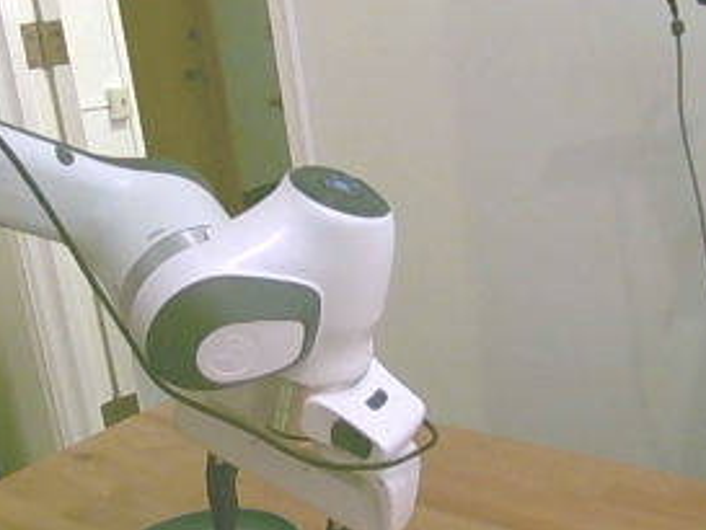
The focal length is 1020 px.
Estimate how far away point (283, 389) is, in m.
0.686
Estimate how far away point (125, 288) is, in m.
0.627
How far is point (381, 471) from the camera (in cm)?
69.7
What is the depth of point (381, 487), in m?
0.704
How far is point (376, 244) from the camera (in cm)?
64.2
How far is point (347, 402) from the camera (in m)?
0.694
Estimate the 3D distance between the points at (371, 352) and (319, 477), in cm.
10.5
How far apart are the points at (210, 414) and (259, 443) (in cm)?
4.5
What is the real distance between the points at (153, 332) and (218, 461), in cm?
22.9
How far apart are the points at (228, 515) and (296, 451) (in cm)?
11.3
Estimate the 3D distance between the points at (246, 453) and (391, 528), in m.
0.125
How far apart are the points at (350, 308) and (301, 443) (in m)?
0.137
